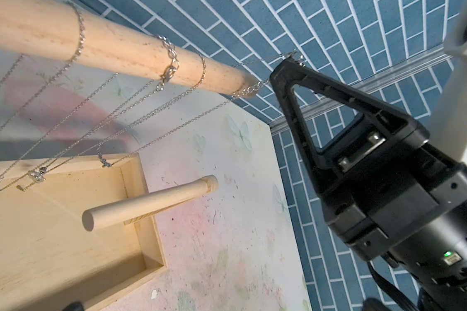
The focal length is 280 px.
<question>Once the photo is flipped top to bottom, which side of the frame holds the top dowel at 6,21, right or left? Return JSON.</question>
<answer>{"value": "left"}</answer>
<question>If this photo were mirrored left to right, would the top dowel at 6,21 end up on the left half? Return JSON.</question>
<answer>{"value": "no"}</answer>
